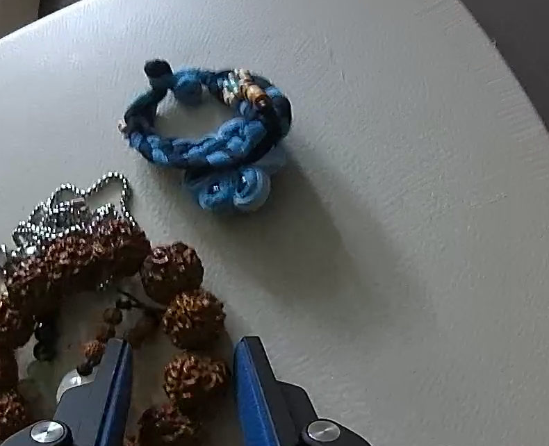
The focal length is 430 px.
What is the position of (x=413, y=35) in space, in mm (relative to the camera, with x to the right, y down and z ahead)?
(59, -75, 156)

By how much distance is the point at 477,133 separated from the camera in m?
0.137

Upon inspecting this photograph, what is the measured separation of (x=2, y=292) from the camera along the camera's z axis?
0.135 m

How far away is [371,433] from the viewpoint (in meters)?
0.108

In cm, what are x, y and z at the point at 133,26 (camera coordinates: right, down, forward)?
(-6.2, -9.5, 18.1)

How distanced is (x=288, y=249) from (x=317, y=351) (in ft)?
0.106

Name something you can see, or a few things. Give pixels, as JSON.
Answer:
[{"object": "brown seed-bead bracelet", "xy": [185, 313]}]

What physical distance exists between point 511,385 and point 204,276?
0.333 feet

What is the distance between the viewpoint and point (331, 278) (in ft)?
0.415

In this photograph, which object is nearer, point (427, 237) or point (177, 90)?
point (427, 237)

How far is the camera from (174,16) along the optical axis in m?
0.179

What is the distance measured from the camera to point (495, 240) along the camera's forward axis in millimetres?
123

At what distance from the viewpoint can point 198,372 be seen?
0.106 meters

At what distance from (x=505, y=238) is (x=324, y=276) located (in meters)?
0.061

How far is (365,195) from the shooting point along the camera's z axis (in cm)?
13.5

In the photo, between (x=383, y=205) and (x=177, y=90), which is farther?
(x=177, y=90)

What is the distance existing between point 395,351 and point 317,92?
93 millimetres

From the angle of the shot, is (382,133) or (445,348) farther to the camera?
(382,133)
